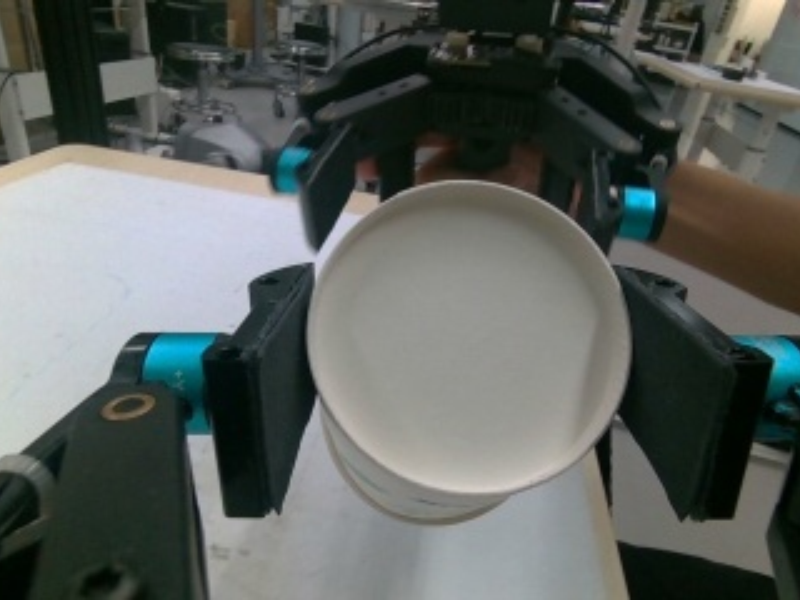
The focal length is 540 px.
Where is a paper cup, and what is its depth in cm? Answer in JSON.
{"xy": [468, 331], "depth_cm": 8.7}
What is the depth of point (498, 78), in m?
0.197
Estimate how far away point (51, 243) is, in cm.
41.6
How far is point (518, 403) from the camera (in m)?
0.086
